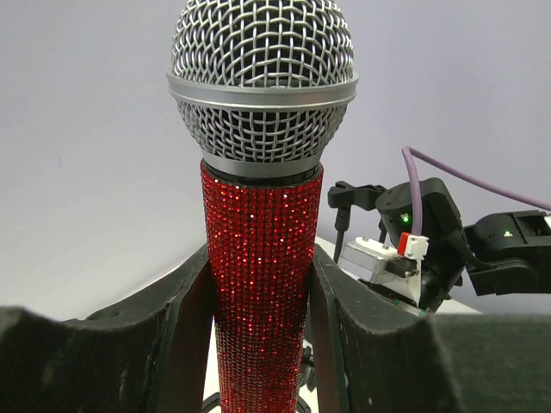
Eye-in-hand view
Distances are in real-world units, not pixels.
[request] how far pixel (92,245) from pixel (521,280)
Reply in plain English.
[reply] 64.9 cm or so.
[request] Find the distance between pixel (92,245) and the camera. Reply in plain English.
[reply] Looks like 62.0 cm.
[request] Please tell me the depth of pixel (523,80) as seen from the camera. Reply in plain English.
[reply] It's 57.9 cm away.
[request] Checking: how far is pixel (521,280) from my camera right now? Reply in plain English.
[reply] The camera is 31.0 cm from pixel (521,280).
